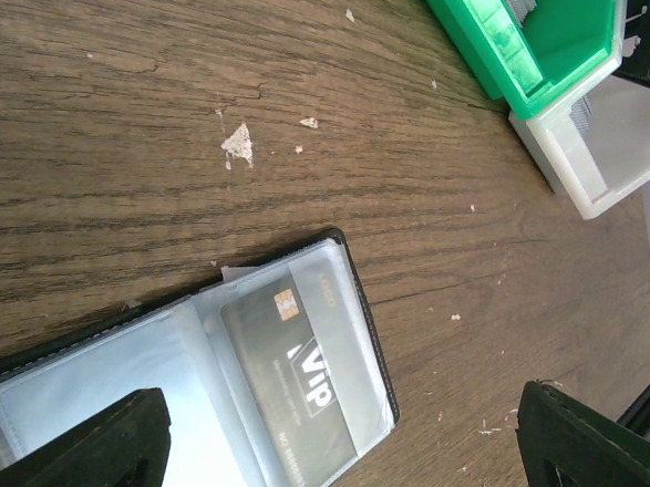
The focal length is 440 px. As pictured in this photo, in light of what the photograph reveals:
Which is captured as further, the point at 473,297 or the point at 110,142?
the point at 473,297

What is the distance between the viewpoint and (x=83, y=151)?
0.15m

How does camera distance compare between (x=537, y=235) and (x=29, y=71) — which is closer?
(x=29, y=71)

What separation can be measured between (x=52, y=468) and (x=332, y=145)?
0.18 m

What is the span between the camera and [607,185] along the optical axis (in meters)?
0.35

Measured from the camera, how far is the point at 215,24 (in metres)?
0.18

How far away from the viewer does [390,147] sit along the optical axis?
247 millimetres

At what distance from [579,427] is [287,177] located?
0.508 ft

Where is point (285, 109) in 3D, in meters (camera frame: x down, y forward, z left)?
(-0.062, 0.203, 0.018)

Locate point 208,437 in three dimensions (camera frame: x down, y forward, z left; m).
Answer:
(0.068, 0.150, 0.040)

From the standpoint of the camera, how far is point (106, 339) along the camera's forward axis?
0.14 metres

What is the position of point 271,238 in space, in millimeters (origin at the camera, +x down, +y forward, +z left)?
(-2, 189, 23)

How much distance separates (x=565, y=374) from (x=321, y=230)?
0.931 feet

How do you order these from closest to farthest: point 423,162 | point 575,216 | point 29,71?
point 29,71 < point 423,162 < point 575,216

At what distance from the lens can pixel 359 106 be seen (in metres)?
0.23

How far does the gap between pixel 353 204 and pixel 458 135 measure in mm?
120

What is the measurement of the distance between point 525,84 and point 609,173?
137mm

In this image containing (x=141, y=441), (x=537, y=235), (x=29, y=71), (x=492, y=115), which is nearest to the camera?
(x=141, y=441)

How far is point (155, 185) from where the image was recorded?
6.31 inches

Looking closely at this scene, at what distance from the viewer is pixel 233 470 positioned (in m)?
0.15

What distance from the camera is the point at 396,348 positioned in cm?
23.0

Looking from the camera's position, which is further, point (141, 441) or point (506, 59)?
point (506, 59)

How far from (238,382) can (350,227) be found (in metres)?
0.10
